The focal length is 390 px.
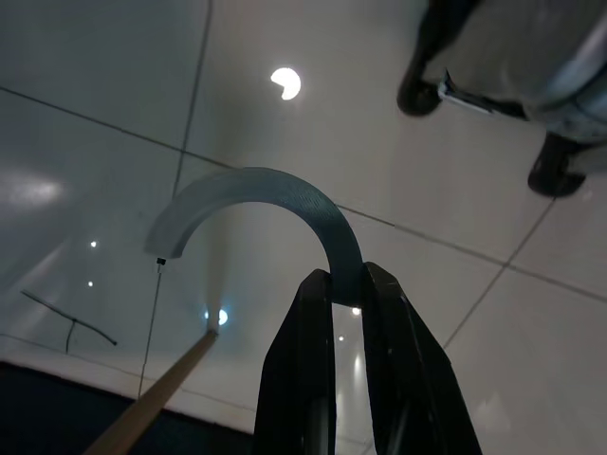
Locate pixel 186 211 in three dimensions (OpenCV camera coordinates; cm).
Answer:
(-3.2, -0.4, 10.0)

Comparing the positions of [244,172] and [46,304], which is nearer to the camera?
[244,172]

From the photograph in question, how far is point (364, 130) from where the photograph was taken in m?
0.595

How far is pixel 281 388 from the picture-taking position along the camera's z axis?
0.226 feet

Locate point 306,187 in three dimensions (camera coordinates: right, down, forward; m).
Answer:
(0.000, -0.011, 0.101)

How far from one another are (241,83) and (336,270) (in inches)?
21.63

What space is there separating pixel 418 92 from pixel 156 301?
2.109 feet

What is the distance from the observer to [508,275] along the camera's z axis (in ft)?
2.229

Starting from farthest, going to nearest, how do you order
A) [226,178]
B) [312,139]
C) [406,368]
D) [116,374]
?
1. [116,374]
2. [312,139]
3. [226,178]
4. [406,368]

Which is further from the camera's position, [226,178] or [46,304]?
[46,304]

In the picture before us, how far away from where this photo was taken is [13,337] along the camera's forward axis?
0.857 metres

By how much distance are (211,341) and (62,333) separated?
365 millimetres

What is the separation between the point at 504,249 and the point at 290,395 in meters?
0.681

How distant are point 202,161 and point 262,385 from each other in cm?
61.8

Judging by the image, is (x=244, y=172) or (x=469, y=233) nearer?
(x=244, y=172)

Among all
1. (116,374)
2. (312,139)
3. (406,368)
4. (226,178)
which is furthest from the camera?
(116,374)

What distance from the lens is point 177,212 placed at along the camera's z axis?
3.94 inches

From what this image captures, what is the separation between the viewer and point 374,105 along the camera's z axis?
0.581 metres

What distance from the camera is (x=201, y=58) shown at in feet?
1.896

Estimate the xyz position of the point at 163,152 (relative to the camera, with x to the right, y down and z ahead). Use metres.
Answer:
(-0.247, -0.130, 0.656)

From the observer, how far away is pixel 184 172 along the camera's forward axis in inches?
26.18

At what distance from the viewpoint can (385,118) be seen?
1.927 ft

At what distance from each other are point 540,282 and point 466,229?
17.7 centimetres
